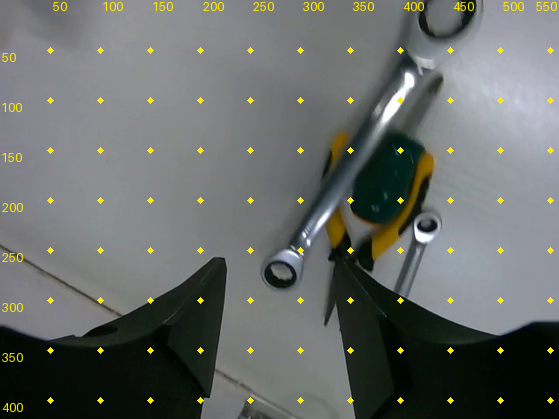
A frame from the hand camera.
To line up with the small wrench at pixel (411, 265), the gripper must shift right.
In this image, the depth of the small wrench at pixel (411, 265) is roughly 25.2 centimetres.
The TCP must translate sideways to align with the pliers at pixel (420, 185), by 8.9 centimetres to the right.
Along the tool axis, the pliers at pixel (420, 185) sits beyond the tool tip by 7.4 centimetres.
